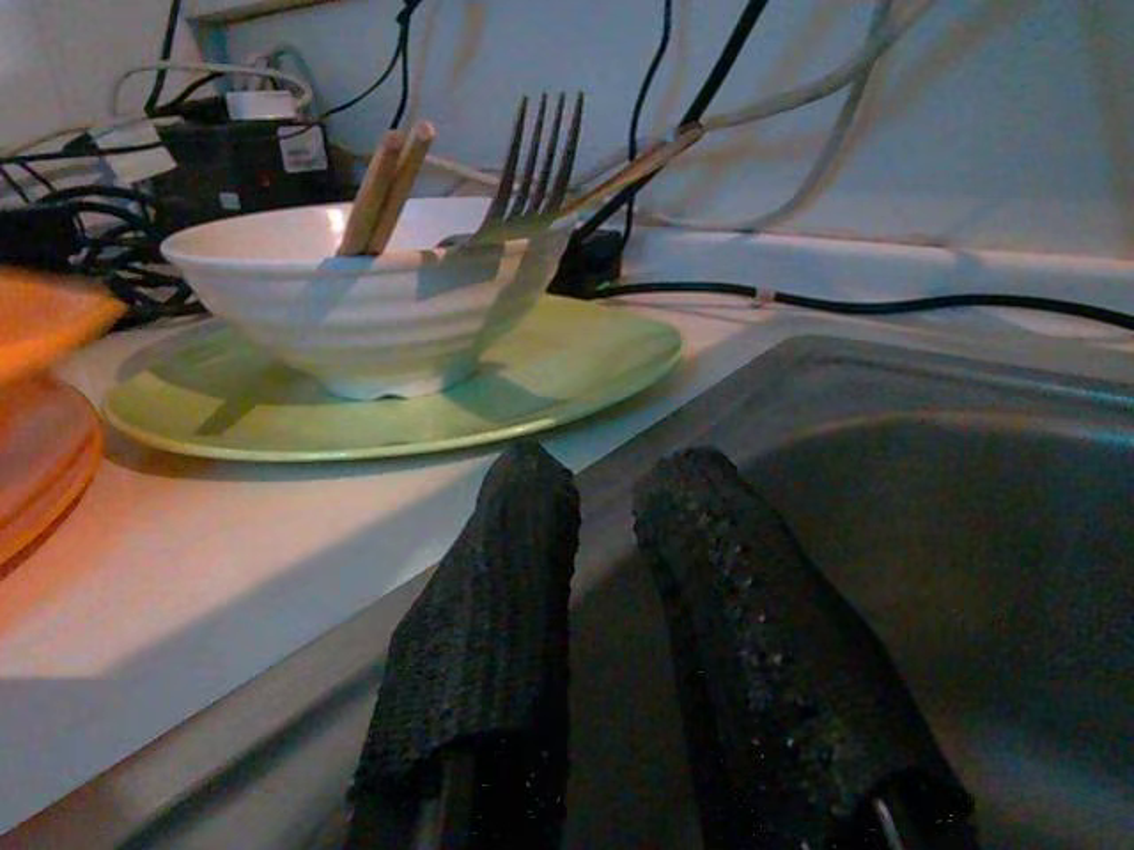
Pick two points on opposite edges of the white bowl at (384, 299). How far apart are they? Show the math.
Real size ≈ 12.0 cm
Opposite edges: (212, 311), (544, 288)
Size in the image = √((544 − 212)² + (311 − 288)²) = 333 px
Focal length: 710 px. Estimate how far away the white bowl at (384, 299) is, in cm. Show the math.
Depth = focal length × real size / size in the image = 710 × 12.0 / 333 = 25.6 cm
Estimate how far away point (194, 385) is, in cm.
29.5
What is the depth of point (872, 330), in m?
0.355
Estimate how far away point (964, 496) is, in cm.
27.4
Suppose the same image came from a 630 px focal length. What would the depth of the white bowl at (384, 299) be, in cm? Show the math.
Depth = focal length × real size / size in the image = 630 × 12.0 / 333 = 22.7 cm
